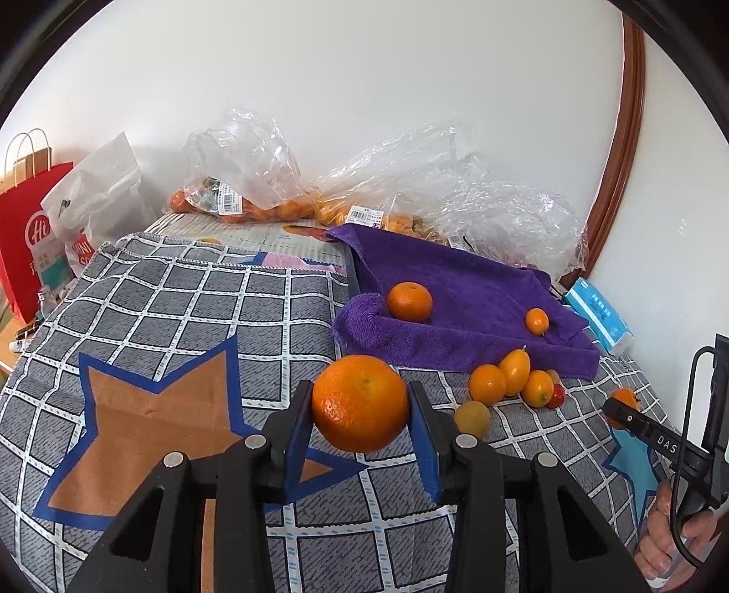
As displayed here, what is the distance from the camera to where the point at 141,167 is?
0.38 m

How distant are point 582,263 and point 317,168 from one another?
60.8cm

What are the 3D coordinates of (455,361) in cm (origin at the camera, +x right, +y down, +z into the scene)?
(7.7, 3.5, 21.7)

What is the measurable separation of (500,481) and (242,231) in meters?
0.37

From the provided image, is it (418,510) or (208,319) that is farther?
(208,319)

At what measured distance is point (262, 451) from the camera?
0.07 m

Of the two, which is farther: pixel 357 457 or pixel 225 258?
pixel 225 258

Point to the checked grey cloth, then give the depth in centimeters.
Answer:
(182, 301), 20.5 centimeters

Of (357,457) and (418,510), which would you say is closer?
(418,510)

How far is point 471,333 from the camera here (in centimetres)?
21.4

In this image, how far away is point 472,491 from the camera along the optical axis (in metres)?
0.06

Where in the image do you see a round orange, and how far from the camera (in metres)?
(360, 404), 0.097 metres

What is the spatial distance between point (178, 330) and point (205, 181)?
0.809 ft

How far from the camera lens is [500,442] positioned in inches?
6.87

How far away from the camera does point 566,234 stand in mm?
491

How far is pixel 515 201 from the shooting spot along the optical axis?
377 millimetres

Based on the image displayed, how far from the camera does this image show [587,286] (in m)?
0.40

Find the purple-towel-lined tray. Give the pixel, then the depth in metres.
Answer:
(456, 292), 0.346 metres

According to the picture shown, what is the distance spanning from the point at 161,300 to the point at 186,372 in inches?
3.60

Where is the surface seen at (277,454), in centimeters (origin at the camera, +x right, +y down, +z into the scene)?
(-2.4, 3.9, 7.1)
